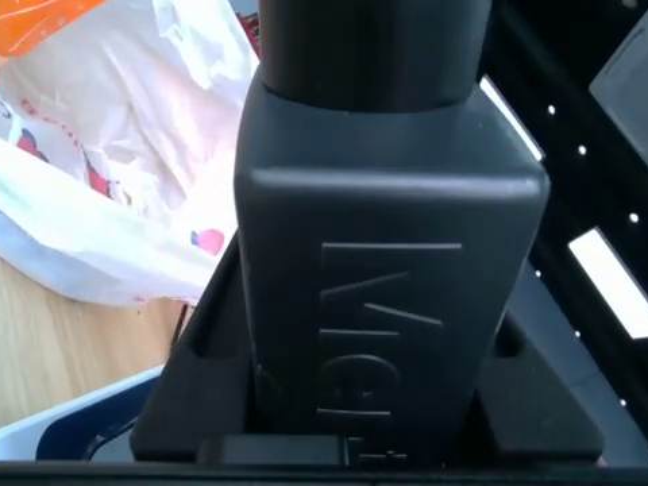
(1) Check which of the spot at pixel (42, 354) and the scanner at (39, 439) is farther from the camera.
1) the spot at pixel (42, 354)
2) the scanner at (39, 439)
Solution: 1
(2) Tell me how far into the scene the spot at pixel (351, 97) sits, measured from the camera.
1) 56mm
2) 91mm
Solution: 1
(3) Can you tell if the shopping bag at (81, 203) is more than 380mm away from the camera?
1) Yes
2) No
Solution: 2
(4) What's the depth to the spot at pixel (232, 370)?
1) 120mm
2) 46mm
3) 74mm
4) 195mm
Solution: 3
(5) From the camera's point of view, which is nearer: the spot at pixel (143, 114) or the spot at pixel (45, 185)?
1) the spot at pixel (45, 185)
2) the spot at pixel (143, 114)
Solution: 1
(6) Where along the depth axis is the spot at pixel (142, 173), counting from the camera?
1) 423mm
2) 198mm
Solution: 1
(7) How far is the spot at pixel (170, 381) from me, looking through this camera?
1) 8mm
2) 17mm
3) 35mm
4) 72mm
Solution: 4
